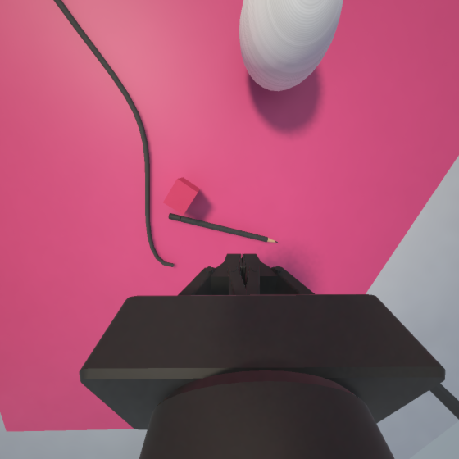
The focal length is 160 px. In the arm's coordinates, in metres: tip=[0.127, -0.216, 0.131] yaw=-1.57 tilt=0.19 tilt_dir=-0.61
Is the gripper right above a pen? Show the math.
Pen: pixel (219, 228)
Where the gripper would land: (230, 229)
Offset right in the picture ≈ -0.013 m
Offset up in the picture ≈ 0.003 m
Picture right, in the arm's axes = (cos(yaw), sin(yaw)) = (cos(-1.57), sin(-1.57)) = (0.001, -1.000)
Picture up, in the arm's axes = (-sin(yaw), cos(yaw)) = (1.000, 0.001)
Move = offset right × picture right + offset up × picture up = -0.013 × (0.001, -1.000) + 0.003 × (1.000, 0.001) = (0.003, 0.013) m
Goal = tip + move = (0.127, -0.216) + (0.003, 0.013) = (0.130, -0.203) m
Length of the move = √(0.003² + 0.013²) = 0.013 m
Lined up (within 0.02 m)? 0.013 < 0.02, so yes
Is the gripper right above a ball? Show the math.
Ball: pixel (286, 38)
Where the gripper would land: (230, 229)
Offset right in the picture ≈ 0.030 m
Offset up in the picture ≈ 0.141 m
Picture right, in the arm's axes = (cos(yaw), sin(yaw)) = (cos(-1.57), sin(-1.57)) = (0.001, -1.000)
Picture up, in the arm's axes = (-sin(yaw), cos(yaw)) = (1.000, 0.001)
Move = offset right × picture right + offset up × picture up = 0.030 × (0.001, -1.000) + 0.141 × (1.000, 0.001) = (0.141, -0.030) m
Goal = tip + move = (0.127, -0.216) + (0.141, -0.030) = (0.268, -0.246) m
Length of the move = √(0.141² + (-0.030)²) = 0.144 m
Lined up (within 0.02 m)? 0.144 ≥ 0.02, so no
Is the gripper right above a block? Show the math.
Block: pixel (181, 195)
Where the gripper would land: (230, 229)
Offset right in the picture ≈ -0.048 m
Offset up in the picture ≈ 0.046 m
Picture right, in the arm's axes = (cos(yaw), sin(yaw)) = (cos(-1.57), sin(-1.57)) = (0.001, -1.000)
Picture up, in the arm's axes = (-sin(yaw), cos(yaw)) = (1.000, 0.001)
Move = offset right × picture right + offset up × picture up = -0.048 × (0.001, -1.000) + 0.046 × (1.000, 0.001) = (0.046, 0.048) m
Goal = tip + move = (0.127, -0.216) + (0.046, 0.048) = (0.173, -0.168) m
Length of the move = √(0.046² + 0.048²) = 0.066 m
Lined up (within 0.02 m)? 0.066 ≥ 0.02, so no
